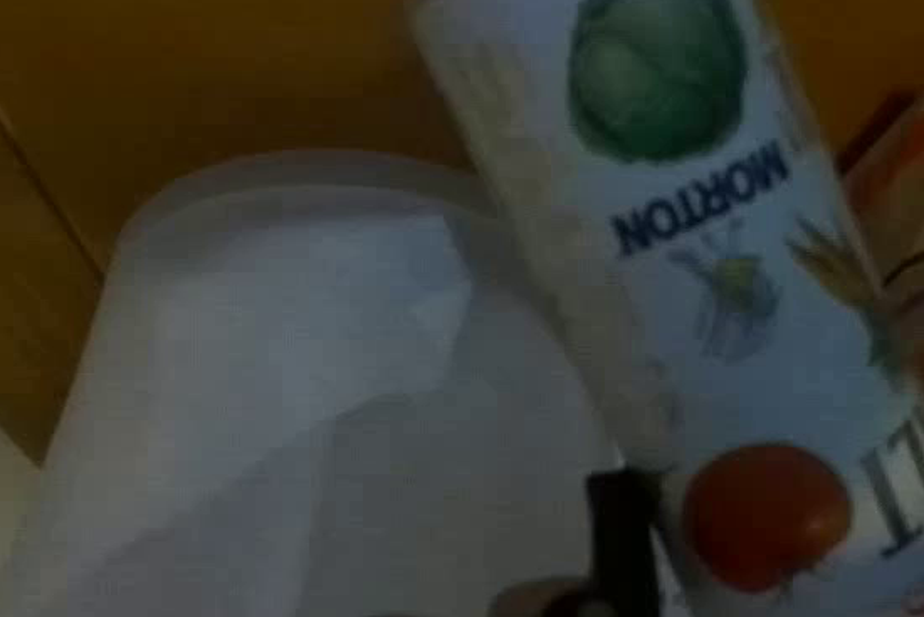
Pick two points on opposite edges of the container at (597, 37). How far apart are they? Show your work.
True span ≈ 3.6 cm
Edge pixels: (559, 324), (844, 203)
Apparent span = √((844 - 559)² + (324 - 203)²) = 310 px
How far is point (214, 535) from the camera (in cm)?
28.7
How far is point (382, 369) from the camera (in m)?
0.32
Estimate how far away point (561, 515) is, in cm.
32.3
